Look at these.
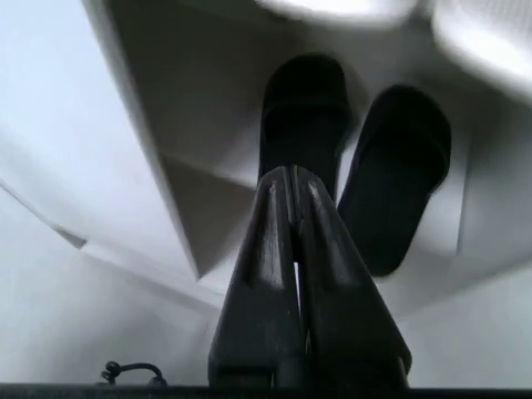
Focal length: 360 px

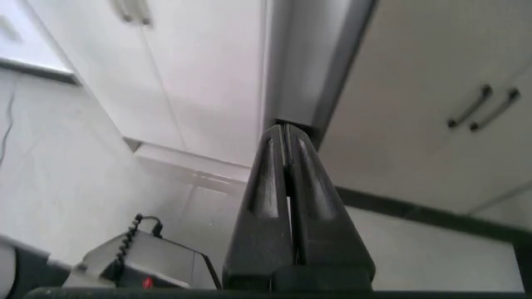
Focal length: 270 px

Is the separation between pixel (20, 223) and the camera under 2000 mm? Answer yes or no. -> yes
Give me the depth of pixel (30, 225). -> Maybe 989 mm.
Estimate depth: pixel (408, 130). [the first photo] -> Around 304 mm.
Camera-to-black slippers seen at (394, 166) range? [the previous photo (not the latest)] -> It's 305 mm away.
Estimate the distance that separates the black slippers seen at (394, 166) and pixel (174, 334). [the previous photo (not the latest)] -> 514 mm or so.
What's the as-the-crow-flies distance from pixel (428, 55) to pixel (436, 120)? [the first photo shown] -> It comes to 77 mm.
